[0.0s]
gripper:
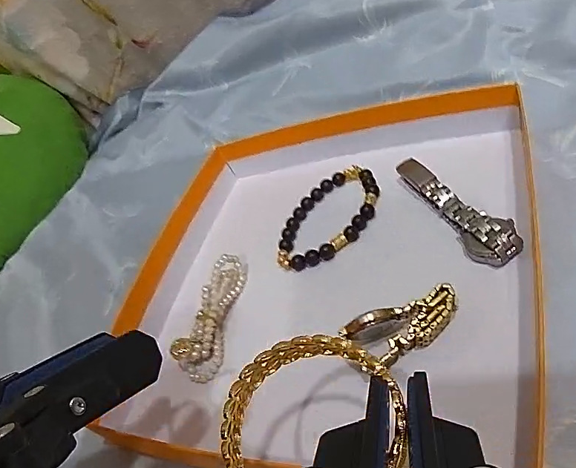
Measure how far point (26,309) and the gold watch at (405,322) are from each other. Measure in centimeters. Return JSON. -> {"estimate_cm": 36.8}
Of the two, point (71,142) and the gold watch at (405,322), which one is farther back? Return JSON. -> {"estimate": "point (71,142)"}
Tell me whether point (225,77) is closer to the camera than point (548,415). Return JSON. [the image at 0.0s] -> {"estimate": false}
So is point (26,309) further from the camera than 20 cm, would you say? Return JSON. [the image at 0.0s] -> {"estimate": true}
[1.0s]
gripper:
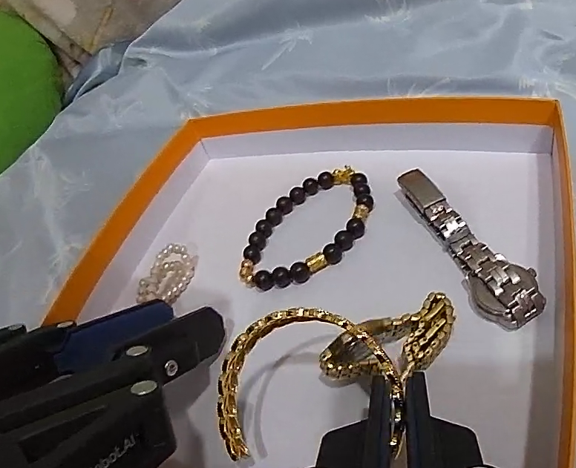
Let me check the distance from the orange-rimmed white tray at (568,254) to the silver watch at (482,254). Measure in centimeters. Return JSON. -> {"estimate_cm": 3.7}
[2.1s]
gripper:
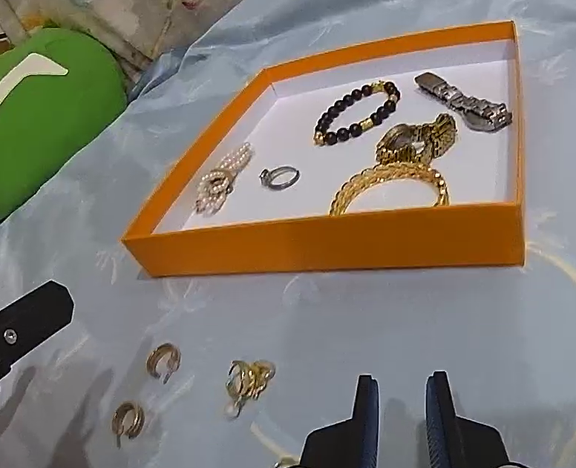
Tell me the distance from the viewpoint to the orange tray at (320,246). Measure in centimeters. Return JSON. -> {"estimate_cm": 19.2}
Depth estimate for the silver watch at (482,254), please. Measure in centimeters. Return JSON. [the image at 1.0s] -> {"estimate_cm": 15.9}
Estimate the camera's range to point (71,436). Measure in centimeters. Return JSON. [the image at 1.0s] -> {"estimate_cm": 8.6}
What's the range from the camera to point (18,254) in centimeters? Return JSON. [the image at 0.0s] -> {"estimate_cm": 48.7}
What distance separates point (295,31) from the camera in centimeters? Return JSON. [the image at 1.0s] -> {"estimate_cm": 33.7}
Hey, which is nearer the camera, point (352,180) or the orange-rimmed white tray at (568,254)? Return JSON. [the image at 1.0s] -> {"estimate": "orange-rimmed white tray at (568,254)"}
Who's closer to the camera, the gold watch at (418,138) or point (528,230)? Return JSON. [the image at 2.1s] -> {"estimate": "point (528,230)"}
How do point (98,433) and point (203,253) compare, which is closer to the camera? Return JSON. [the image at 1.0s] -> {"estimate": "point (98,433)"}
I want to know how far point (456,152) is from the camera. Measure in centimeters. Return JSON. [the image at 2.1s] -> {"estimate_cm": 23.0}
